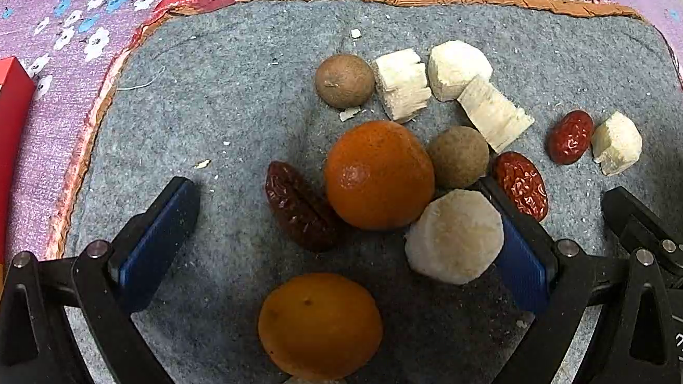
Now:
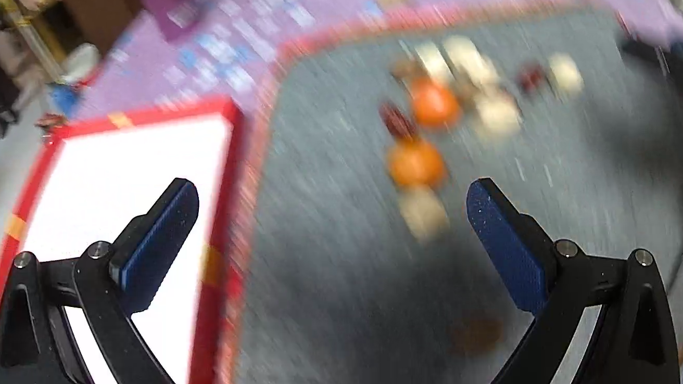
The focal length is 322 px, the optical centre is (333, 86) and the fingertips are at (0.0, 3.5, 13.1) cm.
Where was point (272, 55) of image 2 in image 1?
[149, 6]
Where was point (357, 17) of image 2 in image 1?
out of view
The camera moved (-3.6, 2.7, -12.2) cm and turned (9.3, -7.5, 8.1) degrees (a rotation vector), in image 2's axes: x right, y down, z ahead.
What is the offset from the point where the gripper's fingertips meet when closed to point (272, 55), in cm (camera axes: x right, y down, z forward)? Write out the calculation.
Same point in image 1: (149, 6)
Lens distortion: too large to triangulate
Depth ≈ 32.0 cm
Right of the camera = (x − centre x) × depth / focal length = (272 − 333) × 32.0 / 322 = -6.1 cm
Down from the camera = (y − centre y) × depth / focal length = (55 − 86) × 32.0 / 322 = -3.1 cm
Offset = (right, down, depth) − fingertips = (-6.1, -3.1, 32.0) − (0.0, 3.5, 13.1) = (-6.1, -6.6, 18.9) cm
If I closed now, would that point be between the fingertips? no
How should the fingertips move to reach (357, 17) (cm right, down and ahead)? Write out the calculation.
Same point in image 1: out of view, so can't triangulate
Depth ≈ 32.9 cm
Right of the camera = (x − centre x) × depth / focal length = (357 − 333) × 32.9 / 322 = 2.5 cm
Down from the camera = (y − centre y) × depth / focal length = (17 − 86) × 32.9 / 322 = -7.0 cm
Offset = (right, down, depth) − fingertips = (2.5, -7.0, 32.9) − (0.0, 3.5, 13.1) = (2.5, -10.5, 19.8) cm
If I closed now, would that point be between the fingertips? no
